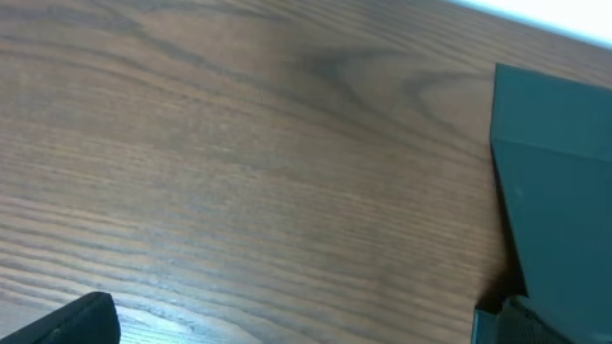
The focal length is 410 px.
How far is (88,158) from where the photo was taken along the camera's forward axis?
13.53 inches

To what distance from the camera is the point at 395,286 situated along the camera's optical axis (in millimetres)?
372

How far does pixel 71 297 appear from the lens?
32.9 cm

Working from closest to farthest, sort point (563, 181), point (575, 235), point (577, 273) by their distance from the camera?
1. point (577, 273)
2. point (575, 235)
3. point (563, 181)

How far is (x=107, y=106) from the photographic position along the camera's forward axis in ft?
1.152

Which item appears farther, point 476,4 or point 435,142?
point 476,4

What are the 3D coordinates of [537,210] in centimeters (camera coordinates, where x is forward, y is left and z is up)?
(36.1, -20.3, -3.4)

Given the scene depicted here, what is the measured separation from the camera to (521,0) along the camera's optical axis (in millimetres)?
418

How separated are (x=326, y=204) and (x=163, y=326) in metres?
0.170

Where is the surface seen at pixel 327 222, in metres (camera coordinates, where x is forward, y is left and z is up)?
(0.370, -0.019, -0.045)

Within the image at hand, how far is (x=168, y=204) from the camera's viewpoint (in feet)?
1.147

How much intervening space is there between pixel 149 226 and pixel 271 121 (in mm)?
138

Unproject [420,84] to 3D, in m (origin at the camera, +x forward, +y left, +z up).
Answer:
(0.400, -0.111, 0.085)

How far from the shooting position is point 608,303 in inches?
12.62

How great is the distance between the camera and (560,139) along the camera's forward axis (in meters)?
0.415

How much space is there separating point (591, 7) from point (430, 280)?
0.318 m

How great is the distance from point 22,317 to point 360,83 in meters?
0.346

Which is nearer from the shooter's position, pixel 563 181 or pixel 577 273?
pixel 577 273

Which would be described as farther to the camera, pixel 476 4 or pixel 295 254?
pixel 476 4

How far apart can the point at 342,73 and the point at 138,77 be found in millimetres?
184

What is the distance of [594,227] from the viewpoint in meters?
0.365

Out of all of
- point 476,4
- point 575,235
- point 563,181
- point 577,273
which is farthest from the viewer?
point 476,4

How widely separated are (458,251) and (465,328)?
0.069 metres
